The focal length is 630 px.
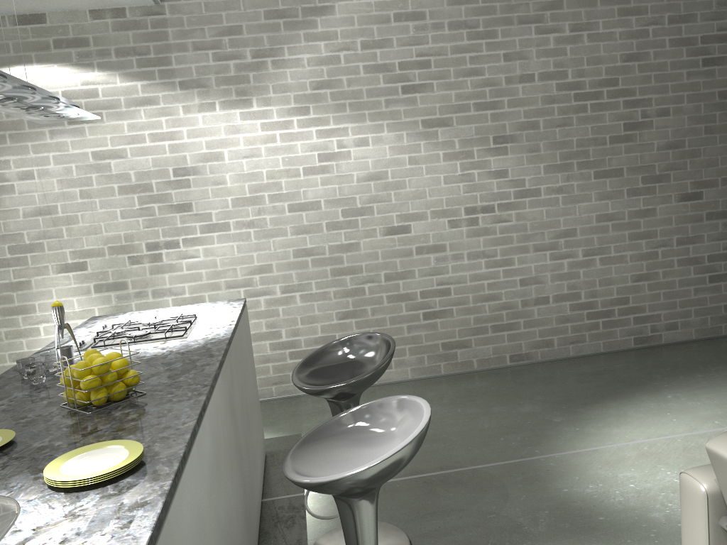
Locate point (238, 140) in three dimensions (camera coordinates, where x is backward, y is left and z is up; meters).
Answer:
(-4.65, 0.93, 0.98)

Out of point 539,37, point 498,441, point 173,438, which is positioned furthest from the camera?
point 539,37

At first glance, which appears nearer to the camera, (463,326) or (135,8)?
(135,8)

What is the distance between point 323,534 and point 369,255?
7.95 feet

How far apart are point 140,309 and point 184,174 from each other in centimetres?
106

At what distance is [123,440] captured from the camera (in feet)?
5.14

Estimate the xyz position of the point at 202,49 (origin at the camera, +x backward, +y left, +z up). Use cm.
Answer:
(-454, 116, 161)

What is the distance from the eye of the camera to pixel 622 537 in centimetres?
265

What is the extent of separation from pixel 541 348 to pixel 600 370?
51 cm

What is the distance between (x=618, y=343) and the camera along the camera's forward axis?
5.21 m

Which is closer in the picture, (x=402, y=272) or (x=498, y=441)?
(x=498, y=441)

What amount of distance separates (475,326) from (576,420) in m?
1.31

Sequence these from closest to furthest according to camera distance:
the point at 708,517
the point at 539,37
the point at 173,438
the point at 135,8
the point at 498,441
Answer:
the point at 173,438 → the point at 708,517 → the point at 498,441 → the point at 135,8 → the point at 539,37

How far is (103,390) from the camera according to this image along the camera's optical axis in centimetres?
194

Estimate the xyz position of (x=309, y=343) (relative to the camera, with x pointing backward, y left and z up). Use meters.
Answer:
(-4.90, 0.42, -0.55)

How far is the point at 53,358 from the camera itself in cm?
247

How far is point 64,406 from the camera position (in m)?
1.99

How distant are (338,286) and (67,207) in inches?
81.0

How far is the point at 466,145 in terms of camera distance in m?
4.85

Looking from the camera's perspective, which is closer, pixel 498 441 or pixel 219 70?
pixel 498 441

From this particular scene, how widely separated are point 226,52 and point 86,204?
59.0 inches

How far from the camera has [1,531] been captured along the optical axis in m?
1.23

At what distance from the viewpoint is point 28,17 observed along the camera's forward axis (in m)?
4.38
